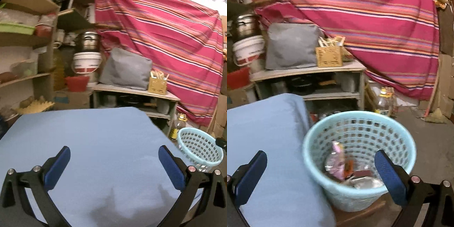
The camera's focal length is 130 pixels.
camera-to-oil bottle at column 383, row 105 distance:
42.2 inches.
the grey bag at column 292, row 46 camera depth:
29.4 inches.
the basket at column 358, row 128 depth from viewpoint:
15.8 inches.
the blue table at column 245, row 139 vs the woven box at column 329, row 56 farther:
The woven box.
